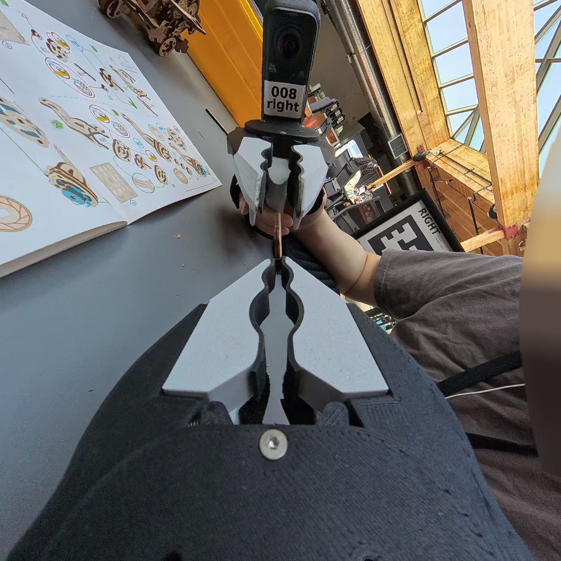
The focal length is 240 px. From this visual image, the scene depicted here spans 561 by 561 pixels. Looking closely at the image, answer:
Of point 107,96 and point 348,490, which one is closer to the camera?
point 348,490

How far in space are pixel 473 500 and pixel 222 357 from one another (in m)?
0.065

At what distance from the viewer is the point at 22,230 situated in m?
0.089

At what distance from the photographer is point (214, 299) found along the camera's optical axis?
0.098 meters

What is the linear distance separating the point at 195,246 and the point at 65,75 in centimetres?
12.7

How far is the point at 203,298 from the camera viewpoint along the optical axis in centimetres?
17.5

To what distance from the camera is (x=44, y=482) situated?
0.079m

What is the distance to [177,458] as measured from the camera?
4.8 cm

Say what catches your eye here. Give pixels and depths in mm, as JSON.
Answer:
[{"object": "open instruction booklet", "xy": [91, 136], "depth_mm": 145}, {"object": "built wooden model", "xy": [158, 21], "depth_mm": 248}, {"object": "grey table", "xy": [91, 318], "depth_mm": 110}]

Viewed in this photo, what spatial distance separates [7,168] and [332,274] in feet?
1.280

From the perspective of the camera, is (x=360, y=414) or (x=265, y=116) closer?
(x=360, y=414)

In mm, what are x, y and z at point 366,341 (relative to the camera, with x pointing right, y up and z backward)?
(29, -20, -79)

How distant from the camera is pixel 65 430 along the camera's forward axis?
0.088 metres

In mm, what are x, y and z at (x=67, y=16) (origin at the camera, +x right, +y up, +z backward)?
(-164, 204, -182)

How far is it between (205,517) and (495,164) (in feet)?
17.323

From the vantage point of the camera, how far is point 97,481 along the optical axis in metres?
0.048

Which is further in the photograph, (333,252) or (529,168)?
(529,168)

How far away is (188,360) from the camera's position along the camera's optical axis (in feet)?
0.240
